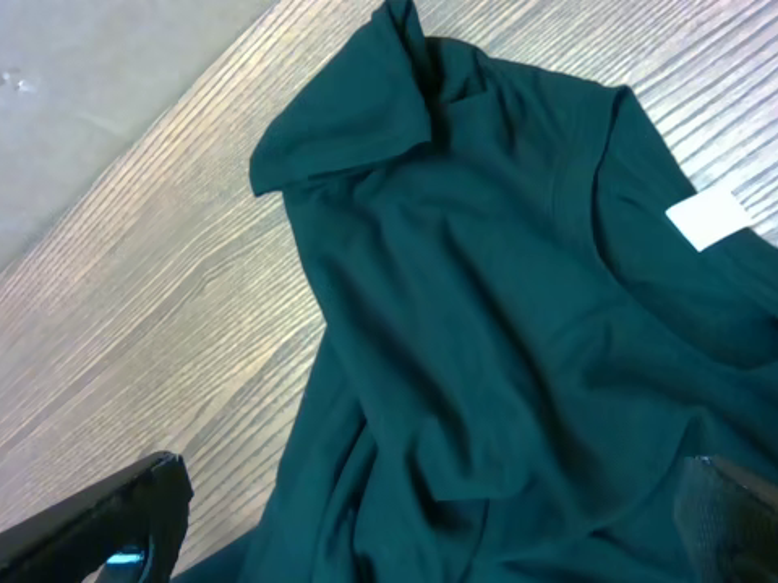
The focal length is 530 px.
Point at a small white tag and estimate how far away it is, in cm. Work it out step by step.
Pixel: (707, 219)
Edges: (681, 231), (739, 202)
Apparent size = sqrt((739 - 681)^2 + (231 - 202)^2) = 65 px
Actual size ≈ 3.3 cm
Depth = focal length * actual size / apparent size = 530 * 3.3 / 65 = 26.9 cm
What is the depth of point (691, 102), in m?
0.300
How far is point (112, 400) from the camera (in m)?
0.445
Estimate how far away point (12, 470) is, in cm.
48.2
